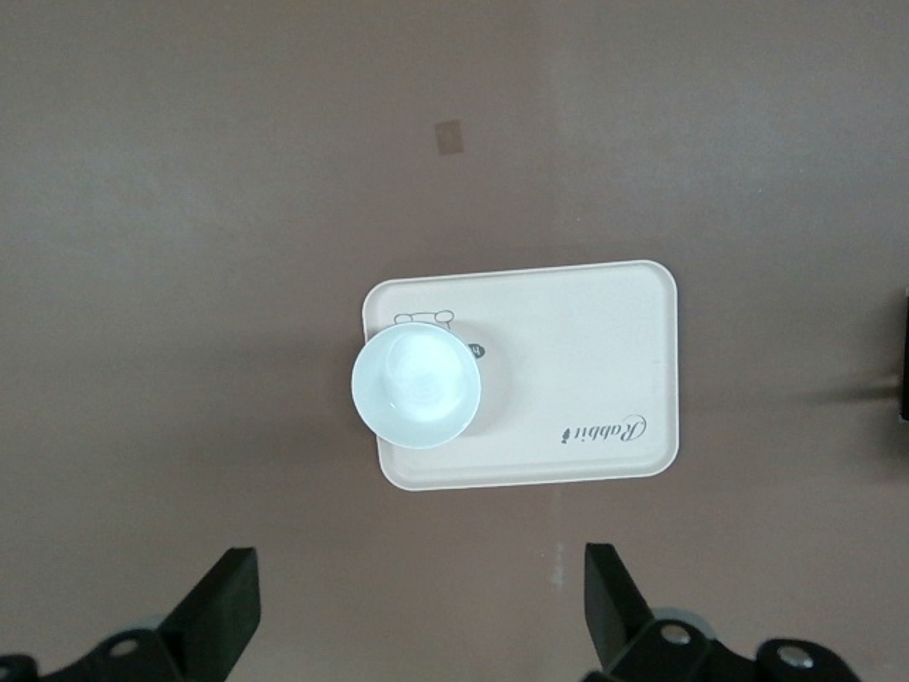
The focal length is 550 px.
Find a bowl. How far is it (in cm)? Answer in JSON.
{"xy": [415, 384], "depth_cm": 54.5}
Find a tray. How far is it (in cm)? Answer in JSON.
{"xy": [595, 370], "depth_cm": 55.0}
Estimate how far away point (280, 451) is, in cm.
58.2
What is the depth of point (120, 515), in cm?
60.4
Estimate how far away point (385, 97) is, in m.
0.513
